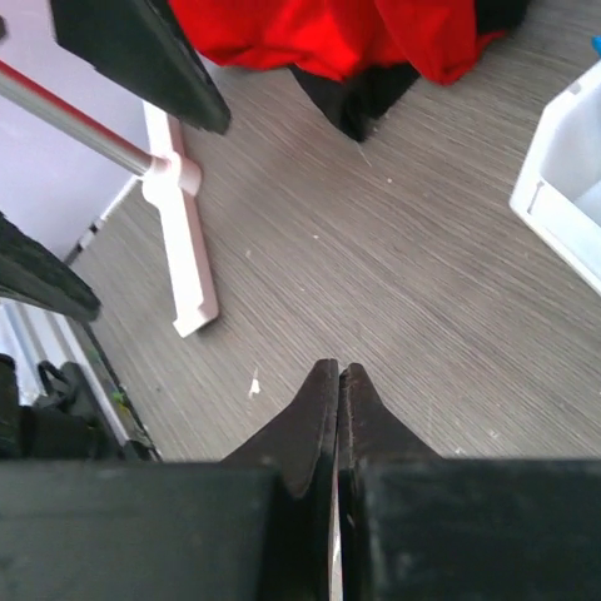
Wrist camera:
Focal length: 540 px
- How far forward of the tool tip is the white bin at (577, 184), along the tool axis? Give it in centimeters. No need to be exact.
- 18 centimeters.
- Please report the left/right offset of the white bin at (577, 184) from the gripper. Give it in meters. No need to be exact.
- 0.14 meters right.
